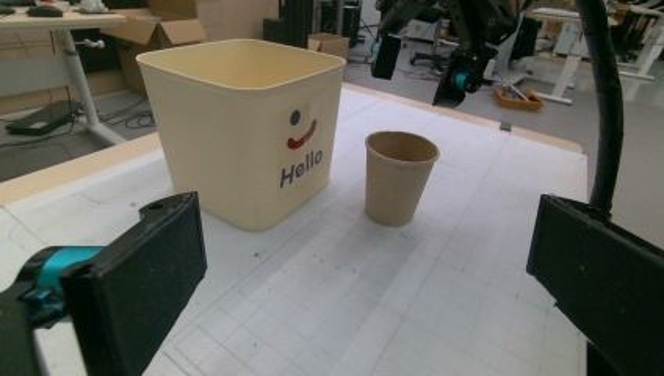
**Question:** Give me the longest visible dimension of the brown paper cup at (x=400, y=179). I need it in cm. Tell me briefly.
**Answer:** About 9.9 cm.

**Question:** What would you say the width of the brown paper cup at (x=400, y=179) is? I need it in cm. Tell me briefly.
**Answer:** Something like 5.8 cm.

